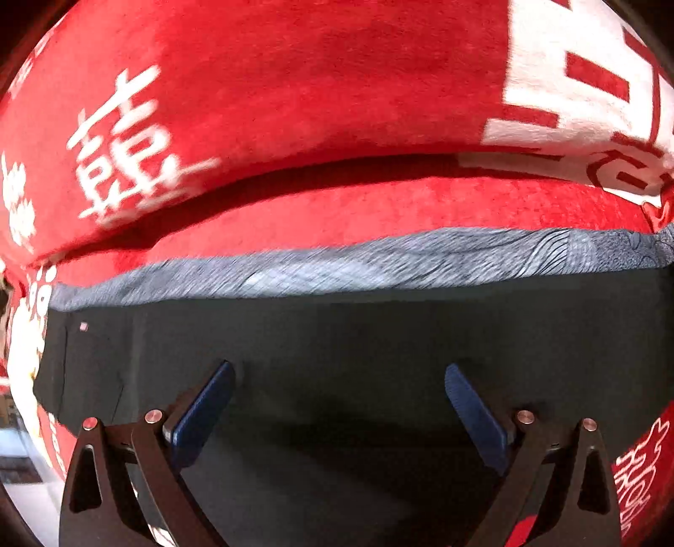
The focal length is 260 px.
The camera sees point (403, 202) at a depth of one hundred eighty-eight millimetres.
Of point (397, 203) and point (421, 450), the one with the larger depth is point (397, 203).
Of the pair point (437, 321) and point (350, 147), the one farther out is point (350, 147).
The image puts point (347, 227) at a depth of one hundred eighty-nine millimetres.
